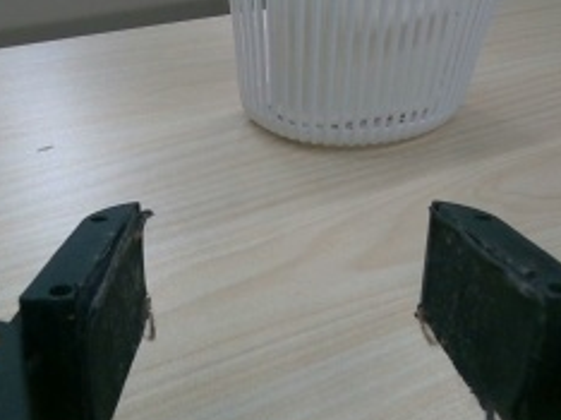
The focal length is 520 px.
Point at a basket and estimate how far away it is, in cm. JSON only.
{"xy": [363, 15], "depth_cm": 23.0}
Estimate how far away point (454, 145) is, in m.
0.284
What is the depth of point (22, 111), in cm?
32.5
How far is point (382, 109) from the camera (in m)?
0.258
